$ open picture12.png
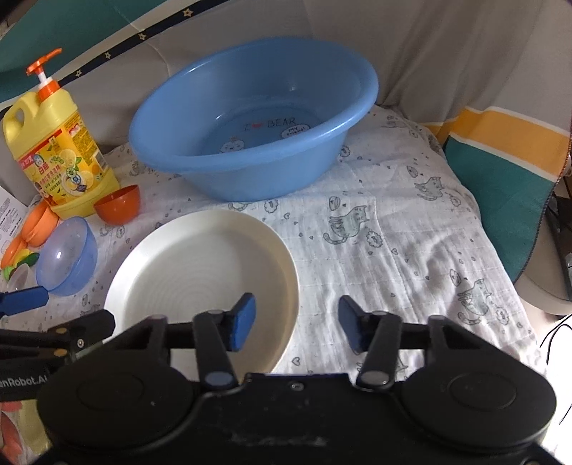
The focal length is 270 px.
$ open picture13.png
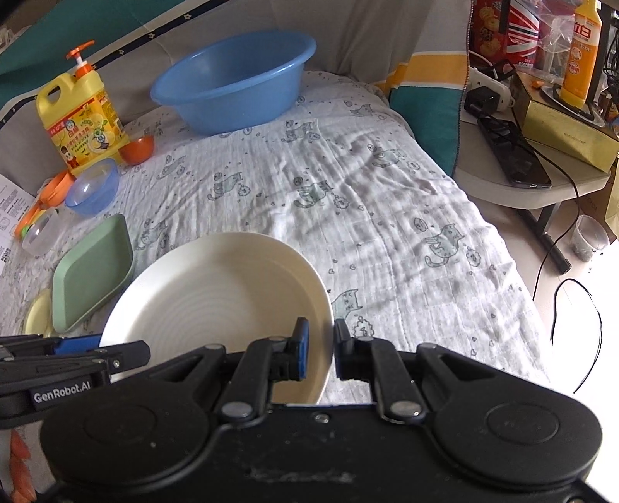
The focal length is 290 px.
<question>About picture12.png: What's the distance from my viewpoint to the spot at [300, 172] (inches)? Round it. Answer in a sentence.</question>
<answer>The spot at [300, 172] appears at a camera distance of 9 in.</answer>
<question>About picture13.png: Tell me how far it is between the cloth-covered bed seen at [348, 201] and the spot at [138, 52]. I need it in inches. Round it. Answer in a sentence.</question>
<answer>The 3D distance between the cloth-covered bed seen at [348, 201] and the spot at [138, 52] comes to 23 in.</answer>
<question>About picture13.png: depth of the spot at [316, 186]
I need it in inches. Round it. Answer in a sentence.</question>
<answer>The range from the camera to the spot at [316, 186] is 11 in.</answer>
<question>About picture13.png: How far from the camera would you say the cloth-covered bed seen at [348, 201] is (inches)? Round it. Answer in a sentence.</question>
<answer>The distance from the camera to the cloth-covered bed seen at [348, 201] is 11 in.</answer>
